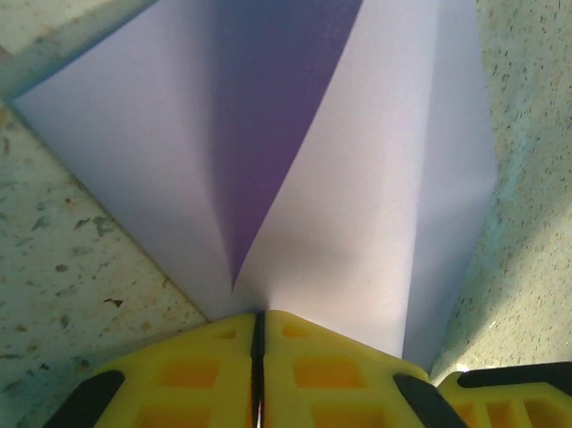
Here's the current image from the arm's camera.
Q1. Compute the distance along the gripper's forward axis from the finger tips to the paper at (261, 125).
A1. About 0.8 cm

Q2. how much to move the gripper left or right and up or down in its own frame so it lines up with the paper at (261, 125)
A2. Right: 0.1 cm; up: 4.8 cm

